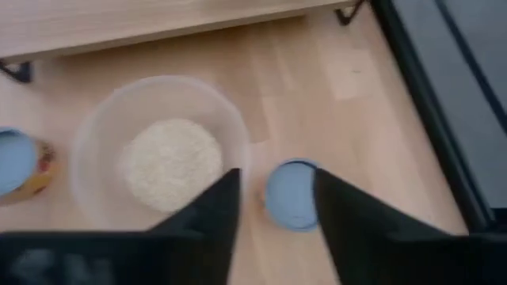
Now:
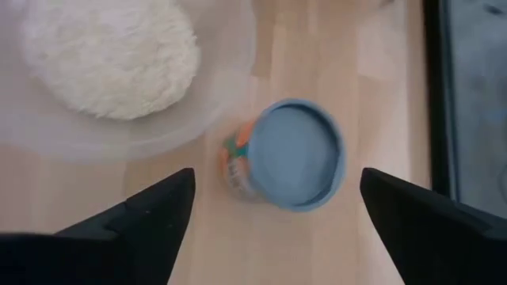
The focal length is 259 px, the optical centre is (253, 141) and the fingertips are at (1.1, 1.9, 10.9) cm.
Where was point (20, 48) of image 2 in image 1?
[130, 190]
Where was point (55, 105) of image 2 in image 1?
[154, 213]
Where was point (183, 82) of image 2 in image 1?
[216, 170]
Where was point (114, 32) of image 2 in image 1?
[170, 158]
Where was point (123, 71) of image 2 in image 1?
[182, 179]
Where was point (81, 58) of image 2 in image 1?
[158, 181]
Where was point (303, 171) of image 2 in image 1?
[303, 205]
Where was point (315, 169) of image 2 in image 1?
[310, 200]
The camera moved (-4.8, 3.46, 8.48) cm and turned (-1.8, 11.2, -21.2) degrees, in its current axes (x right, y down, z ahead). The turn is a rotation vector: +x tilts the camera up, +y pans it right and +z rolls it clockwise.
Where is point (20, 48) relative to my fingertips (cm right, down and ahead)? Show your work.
In image 1: (130, 190)
Lens distortion: small
Corrected for the turn = (130, 190) rotated by (1.8, -11.2, 21.2) degrees = (53, 124)
Parallax in y = 124 - 48 = 76 px
Pixels from centre = 124 - 141 = -17 px
Depth = (focal length * move down - pixels from centre * move ahead) / parallax = (259 * 3.46 - (-17) * 8.48) / 76 = (896.14 - (-144.16)) / 76 = 1040.3 / 76 = 13.7 cm
Right of the camera = (x - centre x) * depth / focal length = (20 - 253) * 13.7 / 259 = -12.3 cm
Down from the camera = (y - centre y) * depth / focal length = (48 - 141) * 13.7 / 259 = -4.9 cm
From the fingertips = (right, down, depth) - fingertips = (-12.3, -4.9, 13.7) - (1.1, 1.9, 10.9) = (-13.4, -6.8, 2.8) cm
Between the fingers? no
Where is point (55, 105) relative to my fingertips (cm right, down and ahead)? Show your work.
In image 1: (154, 213)
Lens distortion: small
Corrected for the turn = (154, 213) rotated by (1.8, -11.2, 21.2) degrees = (71, 157)
Parallax in y = 157 - 105 = 52 px
Pixels from centre = 157 - 141 = 16 px
Depth = (focal length * move down - pixels from centre * move ahead) / parallax = (259 * 3.46 - 16 * 8.48) / 52 = (896.14 - 135.68) / 52 = 760.46 / 52 = 14.6 cm
Right of the camera = (x - centre x) * depth / focal length = (55 - 253) * 14.6 / 259 = -11.2 cm
Down from the camera = (y - centre y) * depth / focal length = (105 - 141) * 14.6 / 259 = -2.0 cm
From the fingertips = (right, down, depth) - fingertips = (-11.2, -2.0, 14.6) - (1.1, 1.9, 10.9) = (-12.3, -3.9, 3.7) cm
Between the fingers? no
